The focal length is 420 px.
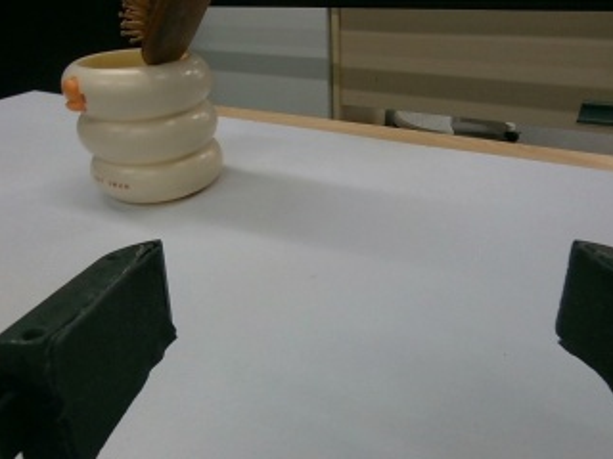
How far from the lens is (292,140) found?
42.6 centimetres

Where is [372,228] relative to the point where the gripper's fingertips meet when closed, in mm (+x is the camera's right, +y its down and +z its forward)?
(31, -7, 168)

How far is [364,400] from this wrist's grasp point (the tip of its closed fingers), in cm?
8.8

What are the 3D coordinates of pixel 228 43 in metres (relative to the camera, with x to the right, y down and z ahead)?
(-0.290, -0.705, 1.578)

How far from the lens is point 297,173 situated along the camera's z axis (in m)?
0.36

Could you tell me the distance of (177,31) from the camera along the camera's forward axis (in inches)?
10.74

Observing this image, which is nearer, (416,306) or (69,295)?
(69,295)

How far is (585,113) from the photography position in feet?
3.90

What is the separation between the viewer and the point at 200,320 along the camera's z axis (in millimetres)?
216

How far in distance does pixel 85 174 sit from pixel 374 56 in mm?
1227

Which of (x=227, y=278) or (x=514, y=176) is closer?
(x=227, y=278)

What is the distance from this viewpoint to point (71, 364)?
0.209ft

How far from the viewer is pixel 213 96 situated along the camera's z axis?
5.655 ft

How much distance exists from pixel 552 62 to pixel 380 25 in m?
0.53

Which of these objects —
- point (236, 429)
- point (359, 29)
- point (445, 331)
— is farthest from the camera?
point (359, 29)

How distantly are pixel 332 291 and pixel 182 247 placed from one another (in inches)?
4.21

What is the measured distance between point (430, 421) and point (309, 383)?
5.1cm

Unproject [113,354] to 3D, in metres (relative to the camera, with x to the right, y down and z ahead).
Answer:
(-0.033, 0.022, 0.074)

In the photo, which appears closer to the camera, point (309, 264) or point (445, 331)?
point (445, 331)

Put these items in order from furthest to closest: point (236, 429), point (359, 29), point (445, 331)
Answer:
1. point (359, 29)
2. point (445, 331)
3. point (236, 429)

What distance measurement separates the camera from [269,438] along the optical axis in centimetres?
15.9

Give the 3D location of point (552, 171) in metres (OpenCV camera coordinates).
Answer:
(0.206, -0.049, 0.337)

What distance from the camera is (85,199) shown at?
1.108 ft

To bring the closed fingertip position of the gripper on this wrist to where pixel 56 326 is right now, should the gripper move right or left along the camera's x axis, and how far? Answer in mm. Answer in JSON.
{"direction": "left", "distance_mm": 51}

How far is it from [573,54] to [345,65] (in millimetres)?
700

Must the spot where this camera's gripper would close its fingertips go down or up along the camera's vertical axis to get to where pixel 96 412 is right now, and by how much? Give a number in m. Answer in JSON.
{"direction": "down", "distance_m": 0.024}

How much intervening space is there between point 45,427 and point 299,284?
6.96 inches
